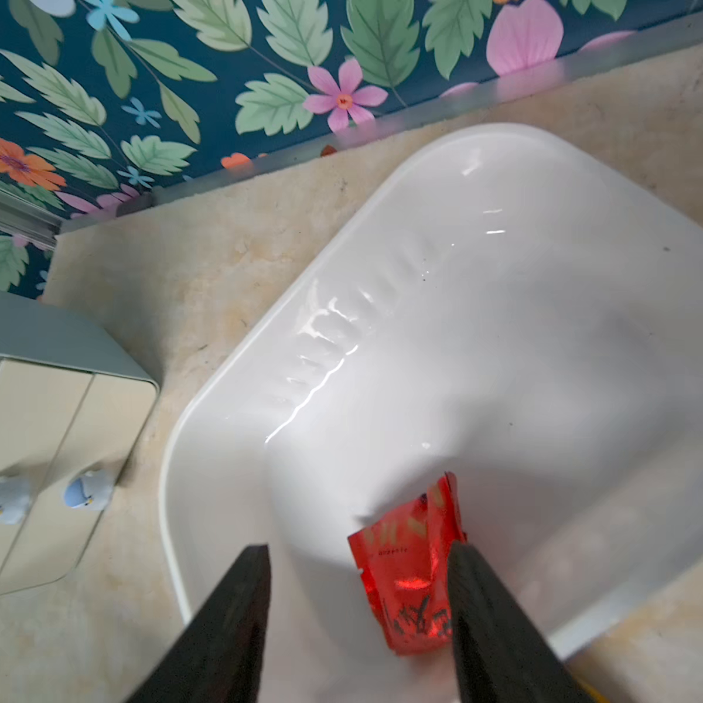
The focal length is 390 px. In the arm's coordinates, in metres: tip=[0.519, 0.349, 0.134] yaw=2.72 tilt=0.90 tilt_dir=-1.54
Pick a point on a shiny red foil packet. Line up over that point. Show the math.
Shiny red foil packet: pixel (401, 550)
Spot straight below the gripper: (439, 533)
Gap right in the picture ~ -0.019 m
Gap up in the picture ~ -0.007 m
Picture right, in the arm's axes = (cos(yaw), sin(yaw)) = (cos(2.72), sin(2.72)) = (-0.912, 0.409)
Picture up, in the arm's axes = (-sin(yaw), cos(yaw)) = (-0.409, -0.912)
Move = gap right * picture right + gap up * picture up = -0.019 * (-0.912, 0.409) + (-0.007) * (-0.409, -0.912) = (0.020, -0.001) m
Goal = tip + move = (0.519, 0.349) + (0.020, -0.001) = (0.539, 0.348) m
Distance to move = sqrt(0.020**2 + (-0.001)**2) = 0.02002 m
Lined up to begin with (within 0.02 m)? 0.02002 >= 0.02, so no
